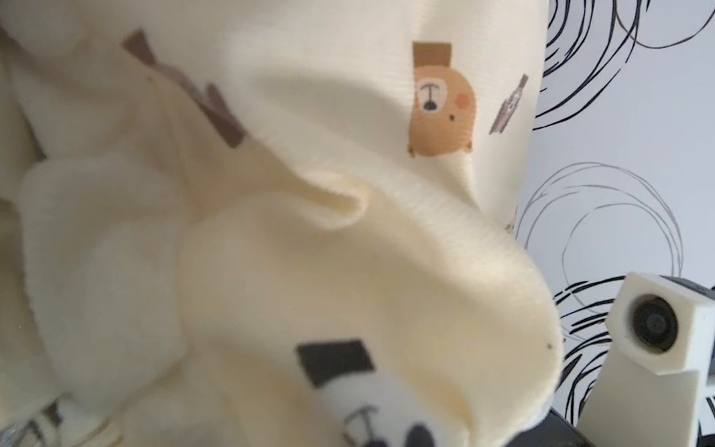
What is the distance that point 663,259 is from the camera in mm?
461

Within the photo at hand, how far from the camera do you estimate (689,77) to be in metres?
0.430

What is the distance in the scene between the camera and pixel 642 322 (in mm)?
170

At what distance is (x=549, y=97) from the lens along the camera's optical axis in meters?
0.513

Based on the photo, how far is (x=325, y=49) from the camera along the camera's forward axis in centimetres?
8.1

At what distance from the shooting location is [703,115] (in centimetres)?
42.7

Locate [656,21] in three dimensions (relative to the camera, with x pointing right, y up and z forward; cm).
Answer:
(33.8, 21.5, 44.3)

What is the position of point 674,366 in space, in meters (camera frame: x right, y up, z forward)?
(0.119, -0.051, 0.156)

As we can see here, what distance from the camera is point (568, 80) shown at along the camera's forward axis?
0.500 m

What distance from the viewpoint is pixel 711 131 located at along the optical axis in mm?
425

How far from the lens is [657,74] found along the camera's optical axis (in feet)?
1.464
